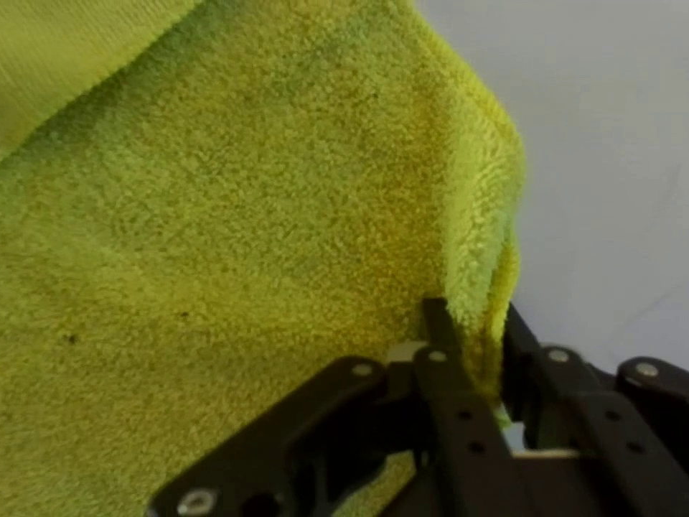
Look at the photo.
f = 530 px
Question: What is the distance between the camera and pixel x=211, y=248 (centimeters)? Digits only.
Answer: 17.4

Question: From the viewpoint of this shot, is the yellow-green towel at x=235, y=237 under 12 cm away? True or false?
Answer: false

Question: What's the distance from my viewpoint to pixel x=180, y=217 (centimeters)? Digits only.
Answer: 17.4

